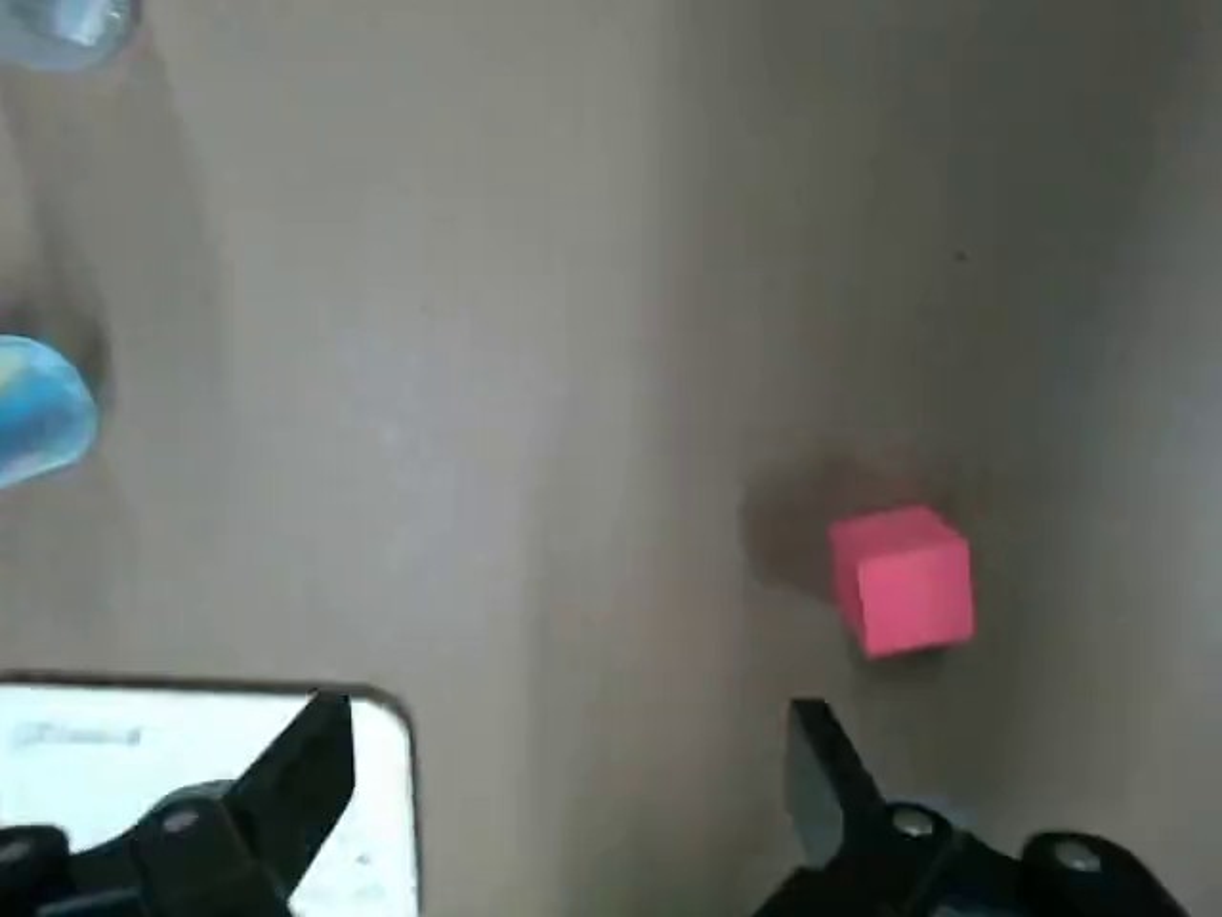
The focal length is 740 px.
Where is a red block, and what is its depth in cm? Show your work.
Location: (902, 564)
Opposite edges: (891, 510), (914, 648)
Size in pixels = √((914 - 891)² + (648 - 510)²) = 140 px
Physical size ≈ 8.4 cm
Distance from the camera = focal length × physical size / size in pixels = 740 × 8.4 / 140 = 44.4 cm
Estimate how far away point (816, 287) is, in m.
0.421
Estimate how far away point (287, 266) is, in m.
0.417
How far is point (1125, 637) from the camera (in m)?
0.485
